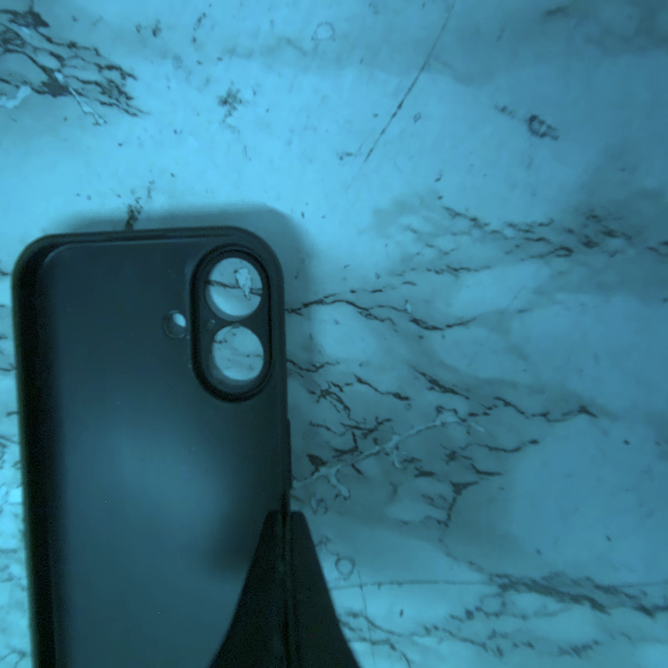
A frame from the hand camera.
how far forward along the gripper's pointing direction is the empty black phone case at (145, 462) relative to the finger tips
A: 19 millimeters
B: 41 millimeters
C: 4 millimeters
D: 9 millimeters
A

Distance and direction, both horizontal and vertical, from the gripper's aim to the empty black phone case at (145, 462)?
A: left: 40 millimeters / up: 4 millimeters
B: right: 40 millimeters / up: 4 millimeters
A

